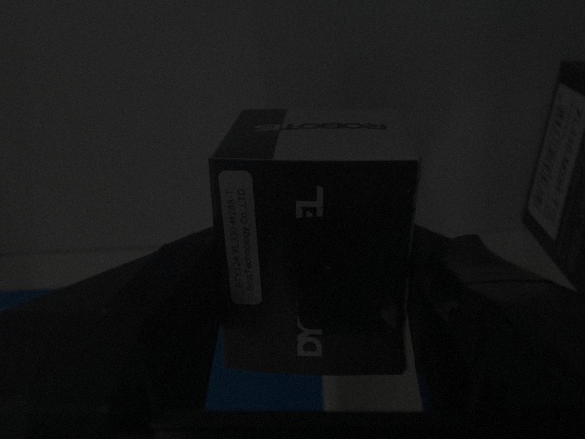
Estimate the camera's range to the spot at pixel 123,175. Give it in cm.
around 21 centimetres
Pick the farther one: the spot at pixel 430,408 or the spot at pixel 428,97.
the spot at pixel 428,97
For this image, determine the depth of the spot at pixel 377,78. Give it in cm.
around 20 centimetres
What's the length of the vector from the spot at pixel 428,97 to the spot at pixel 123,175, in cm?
around 11 centimetres
